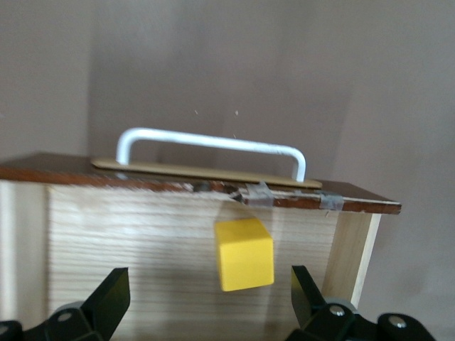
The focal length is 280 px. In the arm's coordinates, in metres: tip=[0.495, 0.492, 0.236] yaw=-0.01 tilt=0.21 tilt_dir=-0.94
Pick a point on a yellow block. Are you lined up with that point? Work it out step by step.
Yellow block: at (245, 254)
Spot straight below the gripper: (201, 198)
Error right in the picture ≈ 0.034 m
Error up in the picture ≈ -0.036 m
Picture right, in the arm's axes = (cos(yaw), sin(yaw)) = (cos(-0.01), sin(-0.01)) = (1.000, -0.010)
Picture up, in the arm's axes = (-sin(yaw), cos(yaw)) = (0.010, 1.000)
Move = error right × picture right + error up × picture up = 0.034 × (1.000, -0.010) + (-0.036) × (0.010, 1.000) = (0.034, -0.036) m
Goal = tip + move = (0.495, 0.492) + (0.034, -0.036) = (0.529, 0.456) m
Distance to move = √(0.034² + (-0.036)²) = 0.050 m
Lined up (within 0.02 m)? 0.050 ≥ 0.02, so no
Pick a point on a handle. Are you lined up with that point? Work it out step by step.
Handle: at (213, 141)
Spot straight below the gripper: (201, 198)
Error right in the picture ≈ 0.011 m
Error up in the picture ≈ 0.061 m
Picture right, in the arm's axes = (cos(yaw), sin(yaw)) = (cos(-0.01), sin(-0.01)) = (1.000, -0.010)
Picture up, in the arm's axes = (-sin(yaw), cos(yaw)) = (0.010, 1.000)
Move = error right × picture right + error up × picture up = 0.011 × (1.000, -0.010) + 0.061 × (0.010, 1.000) = (0.012, 0.061) m
Goal = tip + move = (0.495, 0.492) + (0.012, 0.061) = (0.507, 0.553) m
Distance to move = √(0.012² + 0.061²) = 0.062 m
Lined up (within 0.02 m)? 0.062 ≥ 0.02, so no
